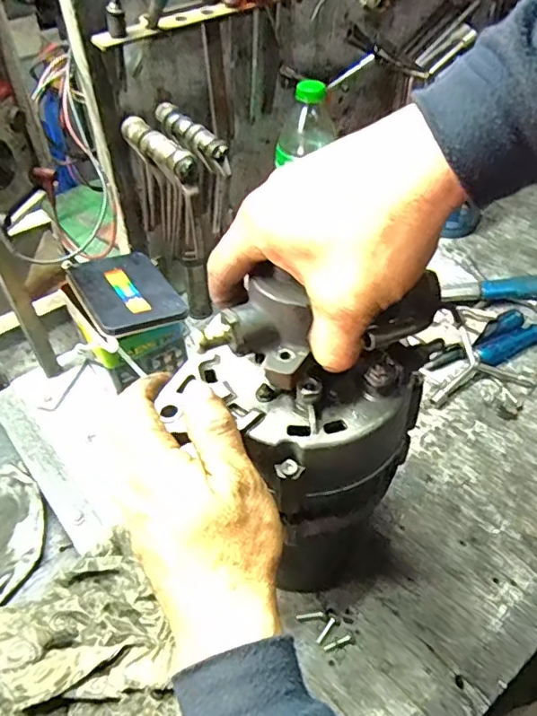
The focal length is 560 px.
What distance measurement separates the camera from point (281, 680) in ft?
0.825

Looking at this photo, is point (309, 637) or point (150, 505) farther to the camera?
point (309, 637)

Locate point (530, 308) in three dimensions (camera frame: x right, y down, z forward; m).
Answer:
(0.345, -0.066, 0.735)

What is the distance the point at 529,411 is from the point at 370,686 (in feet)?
1.135

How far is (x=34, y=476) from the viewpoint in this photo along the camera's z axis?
23.70 inches

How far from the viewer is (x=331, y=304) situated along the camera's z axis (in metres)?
0.252

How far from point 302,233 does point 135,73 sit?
1.356 feet

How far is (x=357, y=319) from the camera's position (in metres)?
0.253

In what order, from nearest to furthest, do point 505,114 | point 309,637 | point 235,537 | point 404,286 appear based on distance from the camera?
point 505,114 → point 404,286 → point 235,537 → point 309,637

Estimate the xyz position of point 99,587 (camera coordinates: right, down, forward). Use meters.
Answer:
(-0.144, 0.195, 0.473)

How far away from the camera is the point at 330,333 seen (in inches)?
10.32

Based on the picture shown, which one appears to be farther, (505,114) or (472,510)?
(472,510)

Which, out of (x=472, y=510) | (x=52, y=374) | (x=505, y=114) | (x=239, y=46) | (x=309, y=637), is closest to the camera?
(x=505, y=114)

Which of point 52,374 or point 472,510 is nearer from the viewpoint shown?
point 472,510

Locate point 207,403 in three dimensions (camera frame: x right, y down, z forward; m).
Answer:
(-0.033, 0.024, 0.300)

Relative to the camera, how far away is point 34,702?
0.398m

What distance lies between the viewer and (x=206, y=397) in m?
0.303

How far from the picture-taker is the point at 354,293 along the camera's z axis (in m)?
0.246

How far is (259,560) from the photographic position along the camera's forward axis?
27.7 cm

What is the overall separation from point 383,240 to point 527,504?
0.427 meters

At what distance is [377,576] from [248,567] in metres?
0.276

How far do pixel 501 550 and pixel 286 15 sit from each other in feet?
1.995

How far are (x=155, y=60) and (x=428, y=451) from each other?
0.495 m
